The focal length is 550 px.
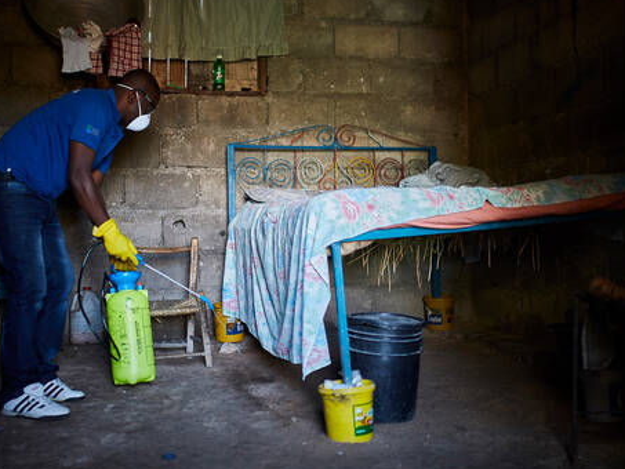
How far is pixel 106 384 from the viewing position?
294 centimetres

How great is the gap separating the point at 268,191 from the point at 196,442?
209 cm

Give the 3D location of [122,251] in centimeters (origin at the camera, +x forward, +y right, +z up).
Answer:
(269, -93, -8)

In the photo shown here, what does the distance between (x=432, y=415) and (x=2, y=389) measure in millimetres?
2003

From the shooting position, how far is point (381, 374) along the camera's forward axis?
222 cm

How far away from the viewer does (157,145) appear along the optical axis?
4.00 metres

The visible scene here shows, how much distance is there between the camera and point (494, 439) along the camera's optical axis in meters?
2.08

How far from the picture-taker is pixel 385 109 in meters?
4.37

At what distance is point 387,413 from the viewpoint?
7.41 ft

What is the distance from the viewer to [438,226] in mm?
2383

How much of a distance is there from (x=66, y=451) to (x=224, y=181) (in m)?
2.39

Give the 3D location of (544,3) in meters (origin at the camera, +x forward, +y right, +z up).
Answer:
(3.61, 1.53, 1.53)

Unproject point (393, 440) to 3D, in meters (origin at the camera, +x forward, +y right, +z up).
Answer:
(2.10, 0.31, -0.79)

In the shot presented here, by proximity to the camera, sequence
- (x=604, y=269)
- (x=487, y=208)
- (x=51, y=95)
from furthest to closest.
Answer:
(x=51, y=95) > (x=604, y=269) > (x=487, y=208)

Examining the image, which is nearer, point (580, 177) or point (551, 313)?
point (580, 177)

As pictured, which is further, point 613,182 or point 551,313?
point 551,313

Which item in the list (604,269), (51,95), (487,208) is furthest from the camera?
(51,95)

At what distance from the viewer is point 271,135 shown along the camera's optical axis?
13.7 feet

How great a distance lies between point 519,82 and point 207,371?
9.45 feet

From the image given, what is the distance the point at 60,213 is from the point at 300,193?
1666 millimetres

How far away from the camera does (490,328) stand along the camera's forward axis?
13.6 ft

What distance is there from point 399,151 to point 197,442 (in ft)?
9.57

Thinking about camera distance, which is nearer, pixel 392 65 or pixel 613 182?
pixel 613 182
